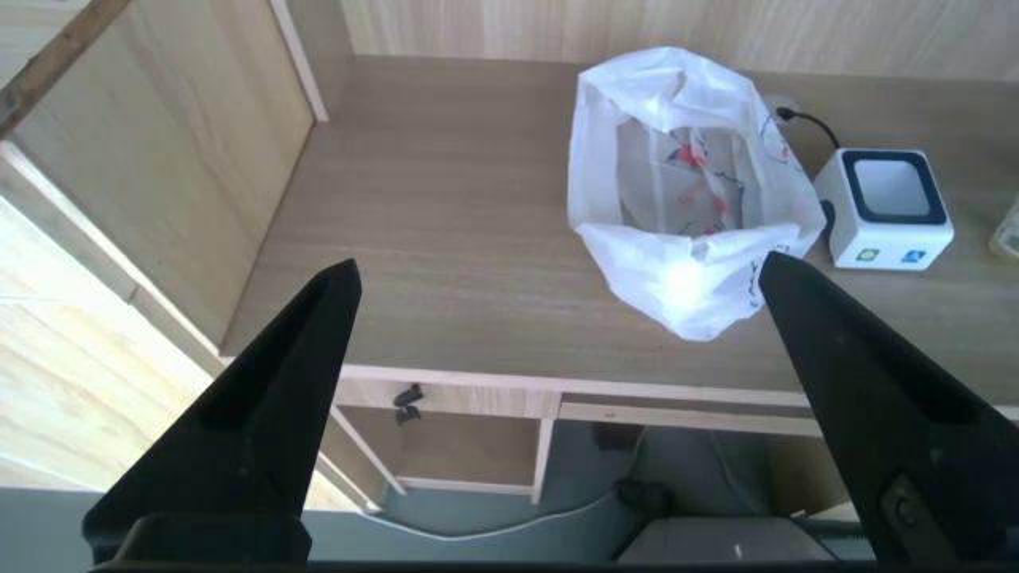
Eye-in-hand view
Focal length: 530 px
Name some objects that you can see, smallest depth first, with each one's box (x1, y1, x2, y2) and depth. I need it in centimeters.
1. white square electronic device: [814, 148, 954, 271], 51.4 cm
2. small black clip: [393, 384, 424, 425], 54.1 cm
3. white plastic bag: [568, 48, 825, 341], 60.1 cm

